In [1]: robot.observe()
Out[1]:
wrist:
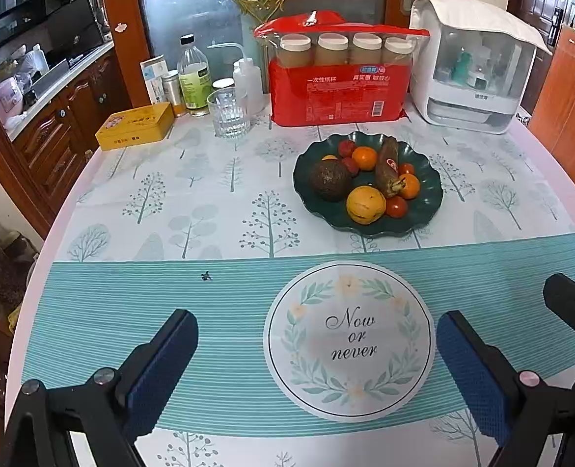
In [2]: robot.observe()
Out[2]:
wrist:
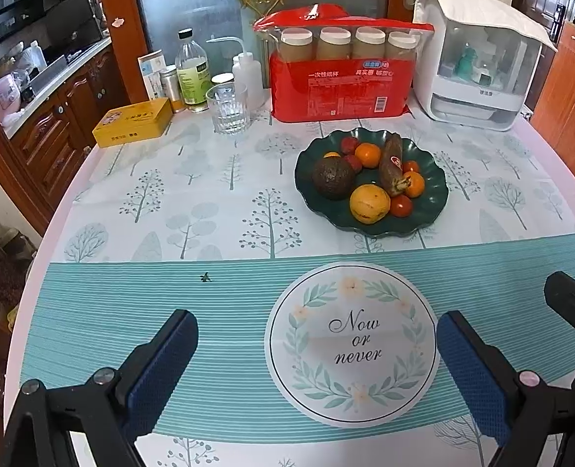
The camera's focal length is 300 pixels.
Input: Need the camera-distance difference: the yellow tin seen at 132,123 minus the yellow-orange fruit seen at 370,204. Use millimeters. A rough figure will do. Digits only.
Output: 189
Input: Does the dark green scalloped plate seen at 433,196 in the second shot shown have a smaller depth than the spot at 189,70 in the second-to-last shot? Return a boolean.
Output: true
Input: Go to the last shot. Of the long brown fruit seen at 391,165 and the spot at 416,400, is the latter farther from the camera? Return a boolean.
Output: false
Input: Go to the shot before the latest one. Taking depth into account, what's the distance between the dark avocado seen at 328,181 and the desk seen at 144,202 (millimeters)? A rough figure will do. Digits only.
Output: 323
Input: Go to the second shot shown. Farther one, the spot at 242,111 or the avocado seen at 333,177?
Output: spot at 242,111
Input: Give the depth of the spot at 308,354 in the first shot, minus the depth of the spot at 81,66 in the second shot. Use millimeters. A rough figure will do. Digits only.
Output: -964
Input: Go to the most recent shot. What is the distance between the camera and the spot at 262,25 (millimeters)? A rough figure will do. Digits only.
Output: 427
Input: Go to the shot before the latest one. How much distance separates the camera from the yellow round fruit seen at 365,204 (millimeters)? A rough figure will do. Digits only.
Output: 393
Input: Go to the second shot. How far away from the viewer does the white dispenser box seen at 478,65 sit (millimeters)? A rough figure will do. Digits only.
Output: 460
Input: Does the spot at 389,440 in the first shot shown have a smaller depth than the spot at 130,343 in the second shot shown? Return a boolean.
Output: true
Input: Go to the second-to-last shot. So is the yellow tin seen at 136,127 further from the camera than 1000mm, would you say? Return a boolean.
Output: false
